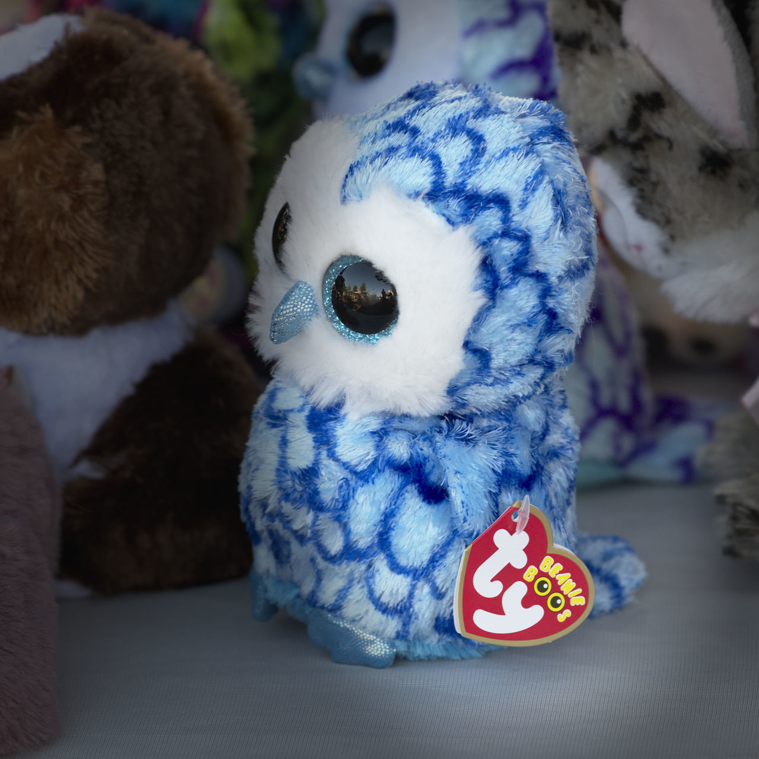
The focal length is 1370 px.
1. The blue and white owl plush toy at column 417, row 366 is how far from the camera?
The blue and white owl plush toy at column 417, row 366 sits about 343 millimeters away.
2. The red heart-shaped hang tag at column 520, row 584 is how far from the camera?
The red heart-shaped hang tag at column 520, row 584 sits about 354 millimeters away.
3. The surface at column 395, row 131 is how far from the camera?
The surface at column 395, row 131 sits about 346 millimeters away.
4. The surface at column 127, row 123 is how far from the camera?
The surface at column 127, row 123 sits about 401 millimeters away.
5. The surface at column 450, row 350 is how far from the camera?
The surface at column 450, row 350 sits about 341 millimeters away.
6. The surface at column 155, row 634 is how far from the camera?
The surface at column 155, row 634 sits about 390 millimeters away.
